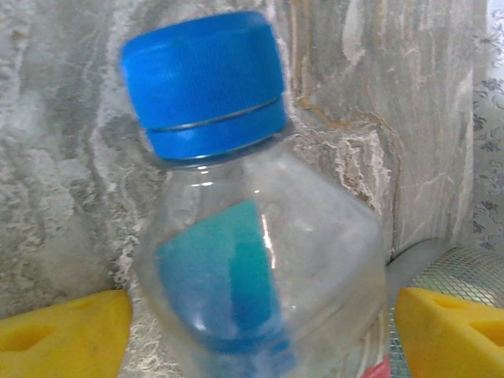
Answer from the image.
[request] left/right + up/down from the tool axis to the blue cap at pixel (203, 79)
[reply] Shift 13 mm left and 64 mm up.
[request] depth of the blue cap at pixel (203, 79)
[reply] 67 mm or so.
